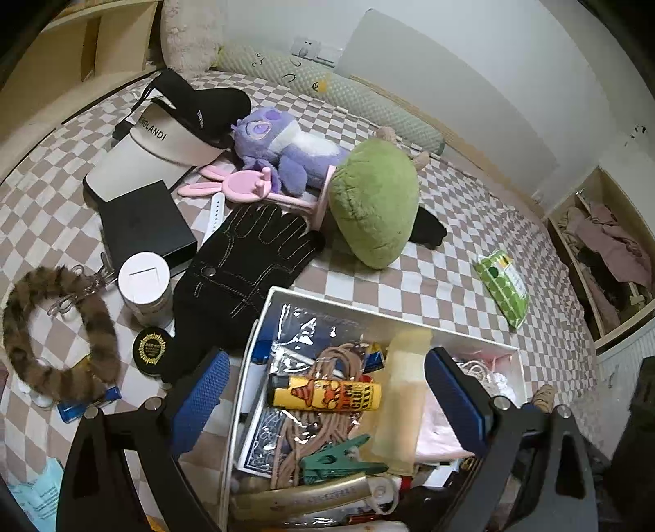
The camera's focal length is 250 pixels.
does point <280, 334> sit further than 260 mm away from the lens
Answer yes or no. no
Estimate the camera's range to point <374, 403>. A rough figure will do. approximately 155 mm
Please verify whether the lens is less than 100 mm from point <385, 332>. Answer yes or no. no
dist point <280, 334> to point <286, 414>? A rough figure will do. approximately 51 mm
Estimate depth: point <286, 414>. A rough figure will do. approximately 136 mm
How far off is point <182, 327> from whoever took this picture? A rough figure will do. approximately 196 mm
Is point <488, 251> nearer to the point the photo was taken from than point <175, 349>? Answer yes or no. no
